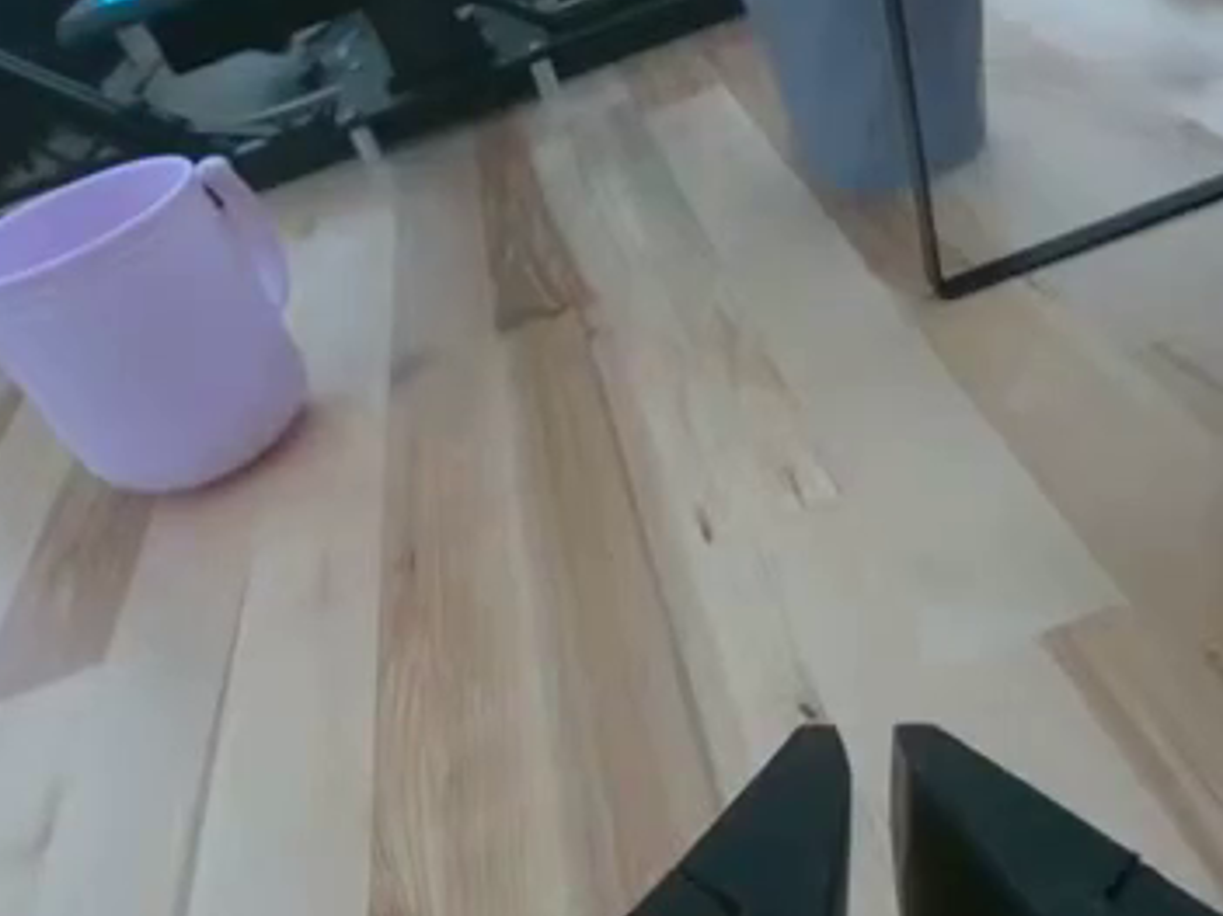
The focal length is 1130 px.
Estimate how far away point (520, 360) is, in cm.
40.6
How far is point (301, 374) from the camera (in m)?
0.415
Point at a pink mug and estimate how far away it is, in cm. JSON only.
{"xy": [113, 287], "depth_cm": 34.2}
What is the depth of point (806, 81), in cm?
41.6
